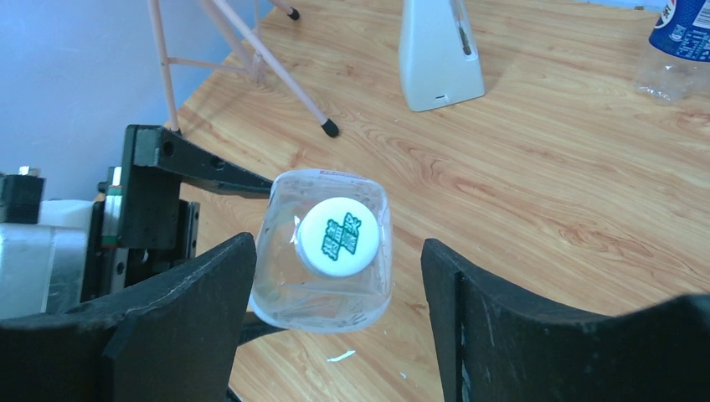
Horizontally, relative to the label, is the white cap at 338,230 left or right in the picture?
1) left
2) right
1

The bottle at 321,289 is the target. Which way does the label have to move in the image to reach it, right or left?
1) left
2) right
1

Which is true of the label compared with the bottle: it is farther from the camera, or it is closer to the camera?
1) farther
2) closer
1

